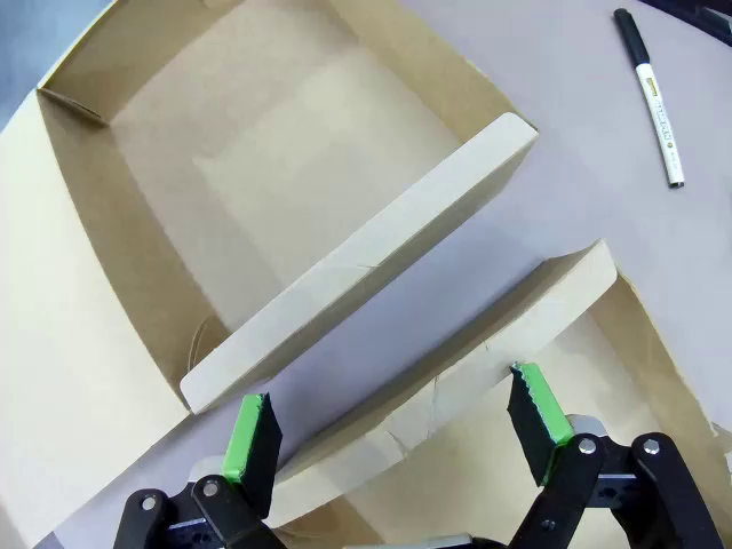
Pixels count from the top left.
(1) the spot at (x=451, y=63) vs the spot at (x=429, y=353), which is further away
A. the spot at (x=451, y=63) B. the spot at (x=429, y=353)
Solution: B
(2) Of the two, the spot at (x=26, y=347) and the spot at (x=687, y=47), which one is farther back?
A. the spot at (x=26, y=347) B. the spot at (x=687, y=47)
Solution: B
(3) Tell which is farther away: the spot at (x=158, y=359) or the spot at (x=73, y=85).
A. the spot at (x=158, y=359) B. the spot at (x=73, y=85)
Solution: B
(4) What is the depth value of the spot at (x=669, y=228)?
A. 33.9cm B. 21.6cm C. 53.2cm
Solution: B
